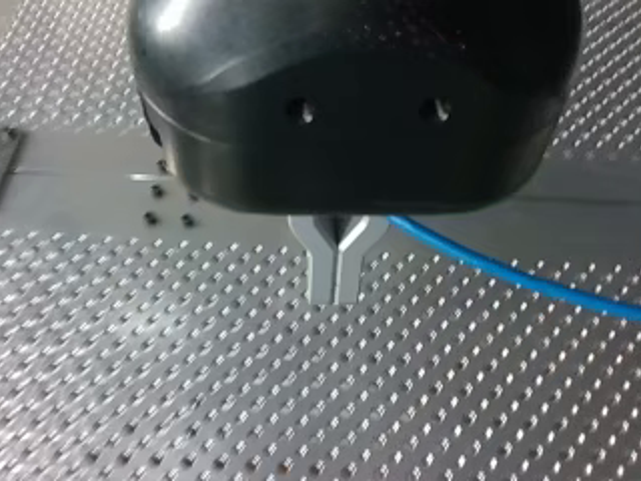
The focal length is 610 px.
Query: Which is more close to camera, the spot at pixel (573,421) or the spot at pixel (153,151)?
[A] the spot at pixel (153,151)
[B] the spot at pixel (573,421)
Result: [B] the spot at pixel (573,421)
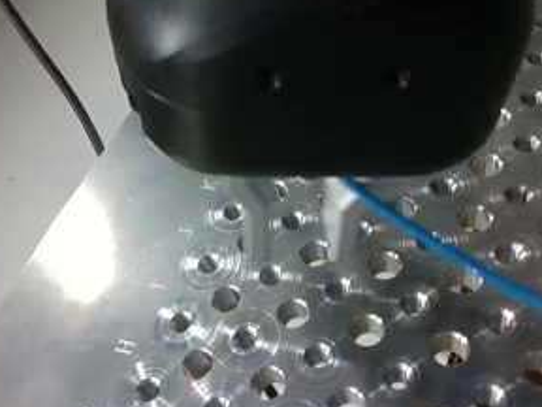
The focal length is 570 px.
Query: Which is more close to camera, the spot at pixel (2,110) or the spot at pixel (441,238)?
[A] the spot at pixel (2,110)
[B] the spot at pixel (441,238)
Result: [B] the spot at pixel (441,238)
